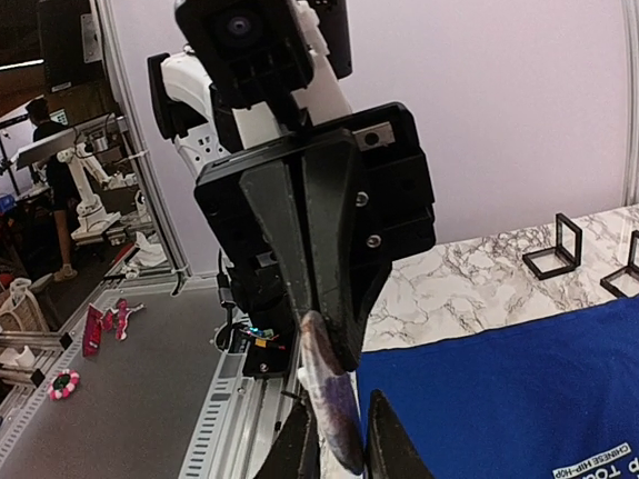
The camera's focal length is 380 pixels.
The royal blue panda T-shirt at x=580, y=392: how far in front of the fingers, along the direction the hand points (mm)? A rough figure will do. 150 mm.
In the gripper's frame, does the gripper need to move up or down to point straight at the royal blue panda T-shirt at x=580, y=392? Down.
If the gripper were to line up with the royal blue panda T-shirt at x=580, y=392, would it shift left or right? Right.
